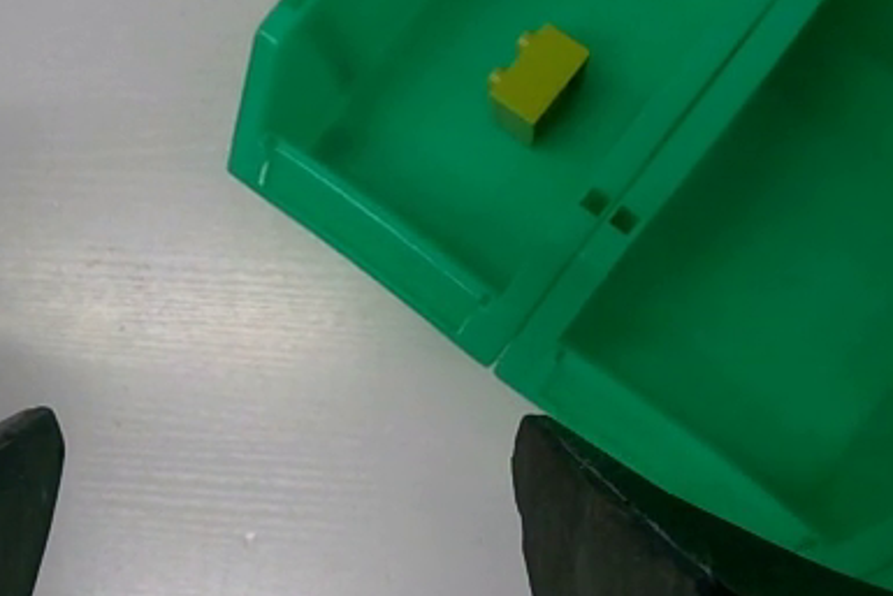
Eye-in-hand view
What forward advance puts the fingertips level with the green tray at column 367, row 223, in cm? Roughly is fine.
~14 cm
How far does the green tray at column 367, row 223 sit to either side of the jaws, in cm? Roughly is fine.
Right: 2 cm
